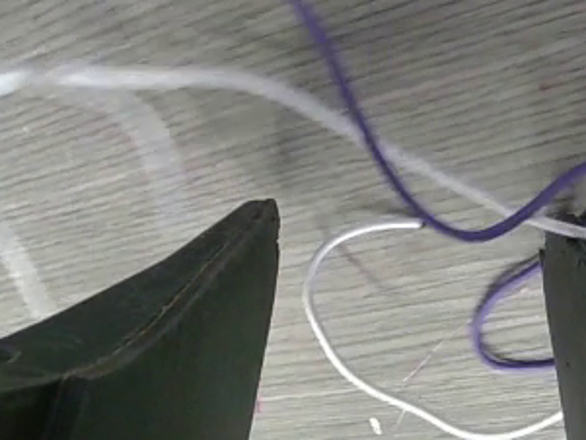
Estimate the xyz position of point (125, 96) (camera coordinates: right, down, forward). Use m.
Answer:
(-0.031, -0.024, 0.150)

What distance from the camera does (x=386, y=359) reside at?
195mm

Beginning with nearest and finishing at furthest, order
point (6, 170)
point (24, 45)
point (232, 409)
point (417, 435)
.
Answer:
point (232, 409)
point (24, 45)
point (6, 170)
point (417, 435)

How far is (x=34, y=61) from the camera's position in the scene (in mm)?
149

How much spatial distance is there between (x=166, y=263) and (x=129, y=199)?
0.059 m

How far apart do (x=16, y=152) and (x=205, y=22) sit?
2.37 inches

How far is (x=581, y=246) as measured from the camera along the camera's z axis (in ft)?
0.388

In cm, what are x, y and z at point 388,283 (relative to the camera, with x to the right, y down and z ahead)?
(2.2, 1.4, 17.2)

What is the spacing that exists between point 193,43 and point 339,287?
0.068 m

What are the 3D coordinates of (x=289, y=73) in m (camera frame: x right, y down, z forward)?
(-0.001, -0.026, 0.136)

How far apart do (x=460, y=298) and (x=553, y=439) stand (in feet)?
0.209

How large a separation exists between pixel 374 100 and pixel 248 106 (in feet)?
0.080

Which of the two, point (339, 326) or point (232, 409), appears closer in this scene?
point (232, 409)

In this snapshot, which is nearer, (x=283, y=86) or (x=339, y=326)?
(x=283, y=86)

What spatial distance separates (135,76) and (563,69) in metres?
0.078

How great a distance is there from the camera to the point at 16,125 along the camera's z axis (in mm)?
164

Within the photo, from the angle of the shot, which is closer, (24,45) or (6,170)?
(24,45)

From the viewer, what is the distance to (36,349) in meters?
0.086

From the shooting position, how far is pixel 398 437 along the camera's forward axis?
223 mm

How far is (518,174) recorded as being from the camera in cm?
13.9

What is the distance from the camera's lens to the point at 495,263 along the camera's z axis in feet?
0.521

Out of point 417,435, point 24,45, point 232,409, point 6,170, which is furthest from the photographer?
point 417,435

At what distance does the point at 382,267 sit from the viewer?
0.554 ft
